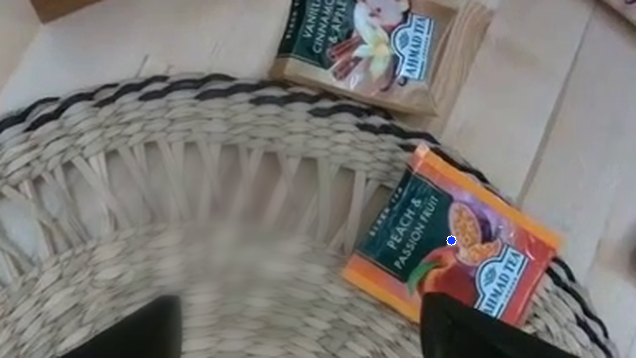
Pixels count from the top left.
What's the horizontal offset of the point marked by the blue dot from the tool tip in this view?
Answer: Right by 7.0 cm
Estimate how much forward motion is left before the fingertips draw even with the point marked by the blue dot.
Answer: About 10.9 cm
